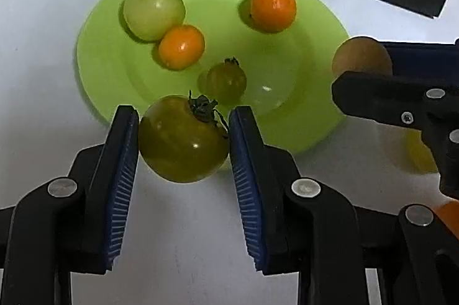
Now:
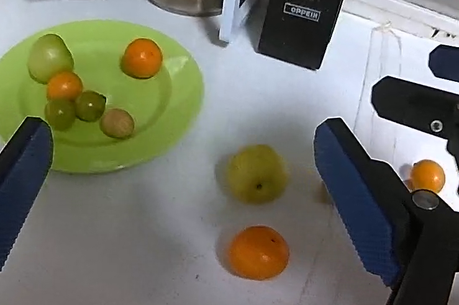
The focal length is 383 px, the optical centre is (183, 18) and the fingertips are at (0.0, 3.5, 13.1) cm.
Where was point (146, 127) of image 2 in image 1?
[298, 93]
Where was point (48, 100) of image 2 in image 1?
[159, 64]
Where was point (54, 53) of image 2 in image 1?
[162, 2]
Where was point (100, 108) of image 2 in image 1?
[232, 70]
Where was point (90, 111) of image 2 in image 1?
[218, 75]
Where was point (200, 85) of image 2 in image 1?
[345, 38]
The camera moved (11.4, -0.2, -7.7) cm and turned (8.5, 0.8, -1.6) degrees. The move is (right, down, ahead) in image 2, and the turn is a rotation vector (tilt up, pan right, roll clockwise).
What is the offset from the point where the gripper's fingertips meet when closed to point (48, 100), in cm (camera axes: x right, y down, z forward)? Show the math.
Match in image 1: (159, 64)
Lens distortion: too large to triangulate
Depth by eye ≈ 35.3 cm
Right of the camera ≈ -13.3 cm
Down from the camera ≈ 8.0 cm
From the fingertips = (right, down, depth) - fingertips = (-13.3, 8.0, 35.3) - (0.0, 3.5, 13.1) = (-13.3, 4.5, 22.2) cm
Between the fingers? no
